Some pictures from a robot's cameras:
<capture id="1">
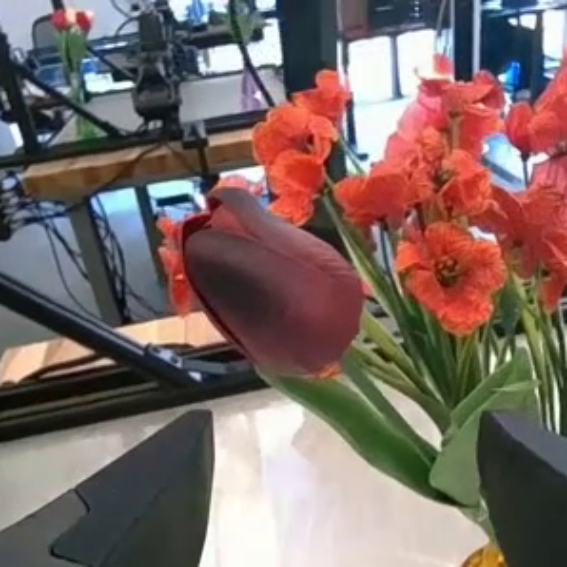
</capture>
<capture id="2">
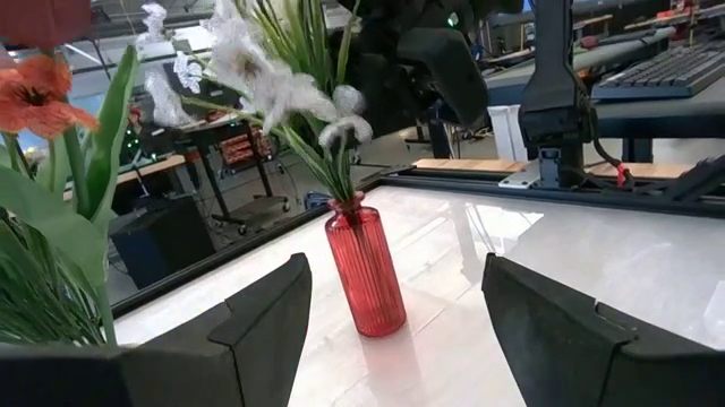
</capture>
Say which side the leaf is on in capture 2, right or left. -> left
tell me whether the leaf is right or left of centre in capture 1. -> right
